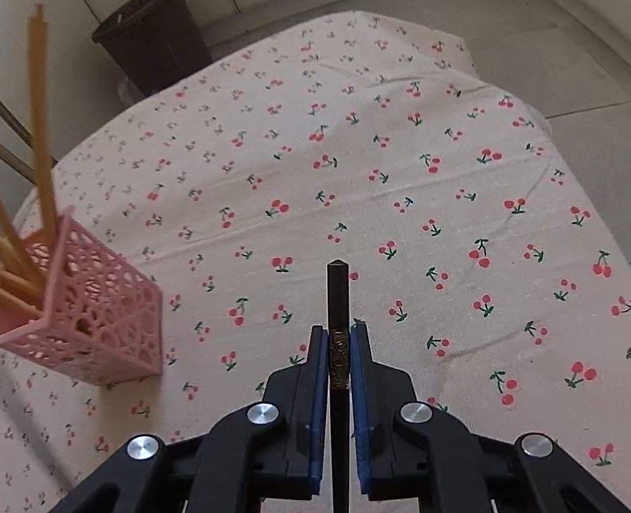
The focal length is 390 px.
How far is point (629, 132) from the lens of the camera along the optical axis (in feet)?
1.56

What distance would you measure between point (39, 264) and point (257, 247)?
15.5 cm

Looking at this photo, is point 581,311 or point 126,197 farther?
point 126,197

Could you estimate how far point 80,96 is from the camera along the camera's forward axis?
0.79 meters

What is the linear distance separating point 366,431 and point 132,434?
0.21 meters

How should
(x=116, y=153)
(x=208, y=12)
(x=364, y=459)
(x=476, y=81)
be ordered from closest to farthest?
(x=364, y=459) → (x=476, y=81) → (x=116, y=153) → (x=208, y=12)

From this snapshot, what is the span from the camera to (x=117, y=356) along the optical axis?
0.20m

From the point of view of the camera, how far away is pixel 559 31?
64.7 cm

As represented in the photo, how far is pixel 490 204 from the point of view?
21.9 cm

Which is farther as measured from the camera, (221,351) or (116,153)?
(116,153)

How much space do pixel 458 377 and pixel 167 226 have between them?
239mm

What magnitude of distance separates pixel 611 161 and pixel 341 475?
24.42 inches

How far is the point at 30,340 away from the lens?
165 millimetres

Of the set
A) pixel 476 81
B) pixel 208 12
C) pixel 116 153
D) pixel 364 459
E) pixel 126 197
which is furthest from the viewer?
pixel 208 12

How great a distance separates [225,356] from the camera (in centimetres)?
22.7

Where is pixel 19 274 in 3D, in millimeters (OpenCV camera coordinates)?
(-191, 13, 196)

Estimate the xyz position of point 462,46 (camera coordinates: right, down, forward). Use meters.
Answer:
(0.160, -0.233, 0.361)

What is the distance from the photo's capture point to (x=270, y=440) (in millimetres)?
73

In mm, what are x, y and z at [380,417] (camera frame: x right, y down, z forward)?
(14, 35, 78)

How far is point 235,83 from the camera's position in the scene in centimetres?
37.1

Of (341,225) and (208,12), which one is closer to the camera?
(341,225)

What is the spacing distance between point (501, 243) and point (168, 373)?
222mm

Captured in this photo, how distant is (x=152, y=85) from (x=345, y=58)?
699mm
